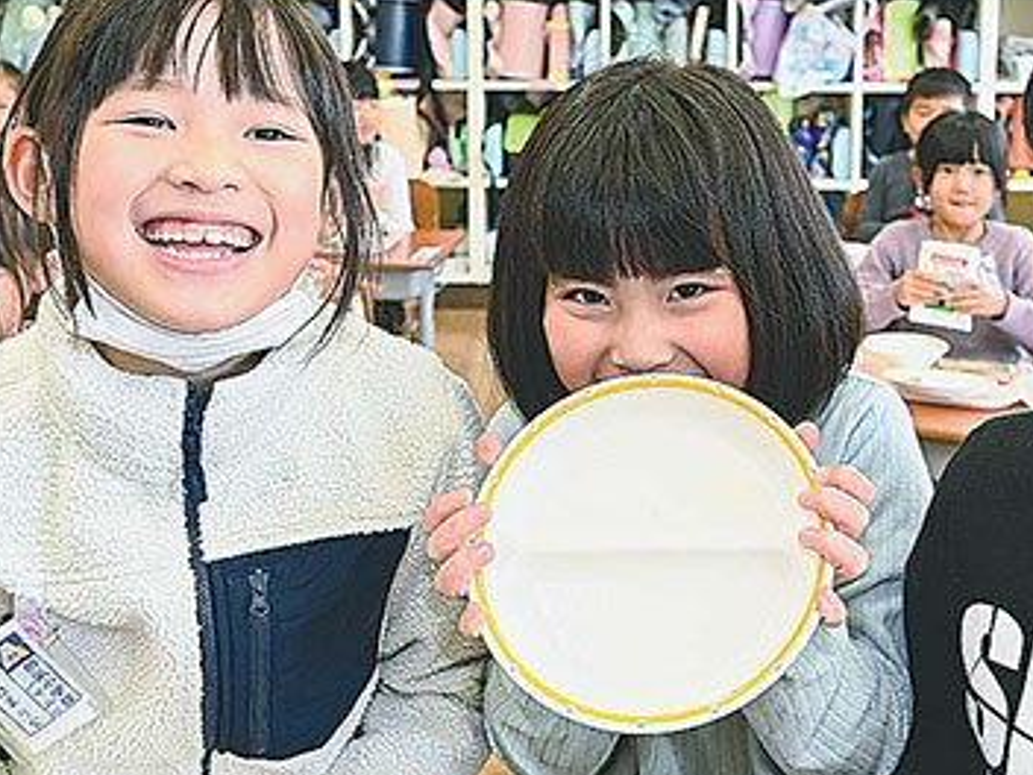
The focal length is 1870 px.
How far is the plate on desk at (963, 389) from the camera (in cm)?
336.7
